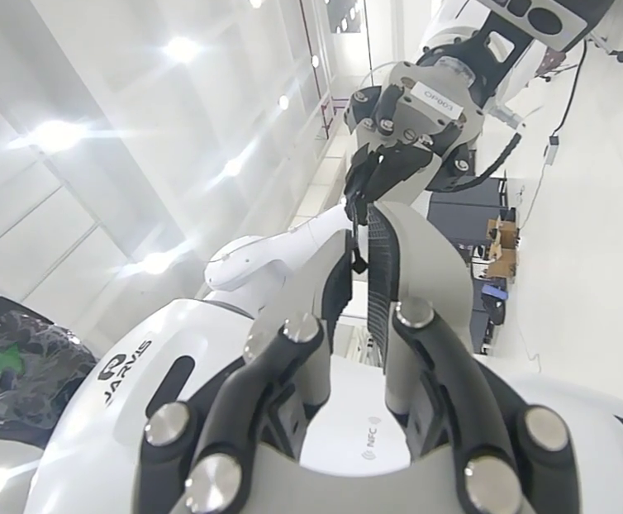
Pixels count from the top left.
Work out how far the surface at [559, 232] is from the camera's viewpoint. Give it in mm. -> 2788
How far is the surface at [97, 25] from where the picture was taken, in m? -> 3.660
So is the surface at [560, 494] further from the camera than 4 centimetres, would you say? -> yes
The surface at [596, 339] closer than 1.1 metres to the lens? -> no
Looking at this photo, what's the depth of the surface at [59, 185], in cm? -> 382.3
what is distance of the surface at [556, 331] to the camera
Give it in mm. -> 2632
